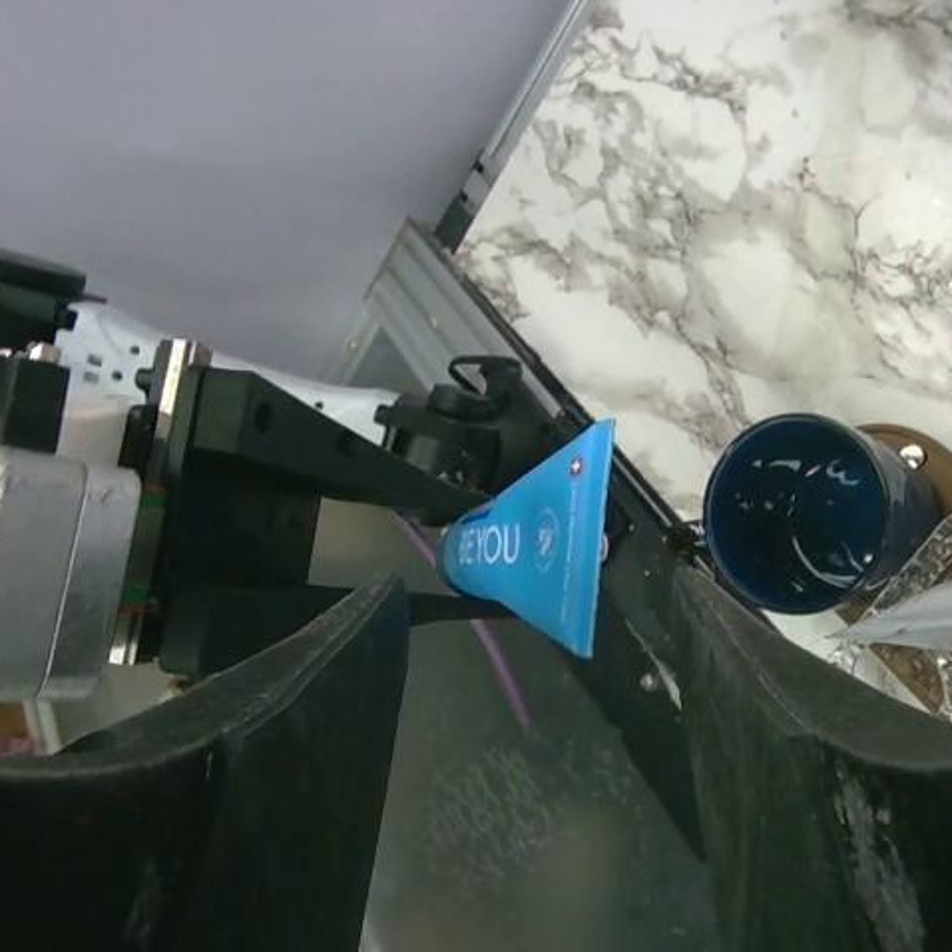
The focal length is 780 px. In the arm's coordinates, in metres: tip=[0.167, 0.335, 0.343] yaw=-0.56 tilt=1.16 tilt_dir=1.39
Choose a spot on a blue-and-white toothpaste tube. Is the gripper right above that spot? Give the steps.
Blue-and-white toothpaste tube: pixel (526, 552)
Spot straight below the gripper: (580, 582)
Error right in the image ≈ -0.026 m
Error up in the image ≈ 0.007 m
Image right, in the arm's axes = (cos(yaw), sin(yaw)) = (cos(-0.56), sin(-0.56)) = (0.847, -0.531)
Image up, in the arm's axes = (-sin(yaw), cos(yaw)) = (0.531, 0.847)
Move = error right · image right + error up · image up = -0.026 · (0.847, -0.531) + 0.007 · (0.531, 0.847) = (-0.018, 0.020) m
Goal = tip + move = (0.167, 0.335) + (-0.018, 0.020) = (0.149, 0.355) m
Distance to move = √((-0.018)² + 0.020²) = 0.027 m
Lined up (within 0.02 m)? 0.027 ≥ 0.02, so no
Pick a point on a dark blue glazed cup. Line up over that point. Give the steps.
Dark blue glazed cup: pixel (817, 512)
Spot straight below the gripper: (580, 582)
Error right in the image ≈ -0.069 m (measured parallel to the ground, though from here the point appears right of the landing spot)
Error up in the image ≈ 0.041 m
Image right, in the arm's axes = (cos(yaw), sin(yaw)) = (cos(-0.56), sin(-0.56)) = (0.847, -0.531)
Image up, in the arm's axes = (-sin(yaw), cos(yaw)) = (0.531, 0.847)
Move = error right · image right + error up · image up = -0.069 · (0.847, -0.531) + 0.041 · (0.531, 0.847) = (-0.037, 0.071) m
Goal = tip + move = (0.167, 0.335) + (-0.037, 0.071) = (0.130, 0.406) m
Distance to move = √((-0.037)² + 0.071²) = 0.080 m
Lined up already (within 0.02 m)? 0.080 ≥ 0.02, so no
